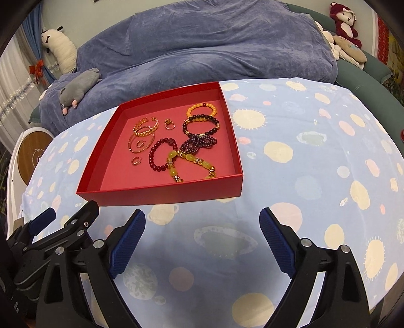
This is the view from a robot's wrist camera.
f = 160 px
**how far away is the shallow red tray at (156, 195) from pixel (268, 149)**
17.7 cm

**how far away is pixel (100, 150) from pixel (163, 226)**
19.3 cm

**how far away is pixel (205, 271) from pixel (214, 294)**
3.1 cm

**how far away is pixel (226, 137) from pixel (218, 286)**
22.1 cm

**How far back from the lens is pixel (214, 294)?**
12.9 cm

**What's the range from the camera to the shallow red tray at (156, 195)?**
18.4 cm

**Depth estimate for pixel (218, 286), please.**
13.5 cm

